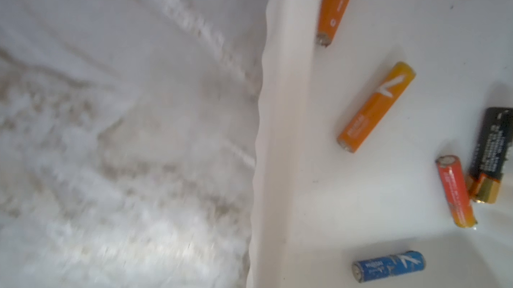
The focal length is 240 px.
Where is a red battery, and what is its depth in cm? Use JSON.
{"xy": [455, 192], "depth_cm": 13.9}
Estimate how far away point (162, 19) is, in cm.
12.4
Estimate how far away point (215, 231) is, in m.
0.16
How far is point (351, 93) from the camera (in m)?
0.12
